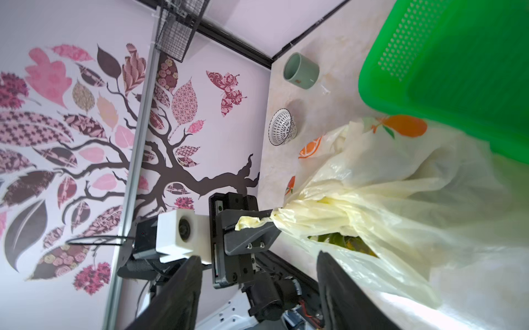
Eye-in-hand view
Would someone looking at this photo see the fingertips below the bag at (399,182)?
Yes.
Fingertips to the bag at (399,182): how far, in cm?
Something like 13.0 cm.
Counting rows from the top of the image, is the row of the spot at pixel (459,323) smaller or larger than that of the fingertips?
The row number is larger for the spot at pixel (459,323).
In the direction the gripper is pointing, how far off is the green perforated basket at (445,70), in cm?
28.6 cm more.
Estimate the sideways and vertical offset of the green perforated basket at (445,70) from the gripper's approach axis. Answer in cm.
To center the green perforated basket at (445,70) on the tool axis, the gripper moves 31.8 cm to the right and 7.2 cm up.
